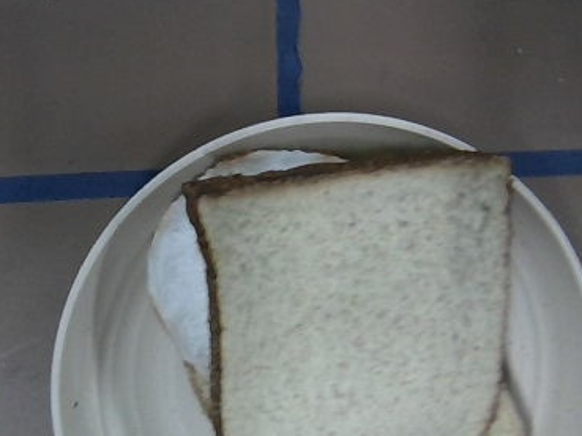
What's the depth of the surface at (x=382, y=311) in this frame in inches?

9.7

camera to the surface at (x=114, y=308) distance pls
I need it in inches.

10.5

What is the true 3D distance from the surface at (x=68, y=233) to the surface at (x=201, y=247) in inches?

2.9

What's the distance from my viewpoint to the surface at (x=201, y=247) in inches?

8.8

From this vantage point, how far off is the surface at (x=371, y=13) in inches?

11.1

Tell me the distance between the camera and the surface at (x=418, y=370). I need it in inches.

10.0

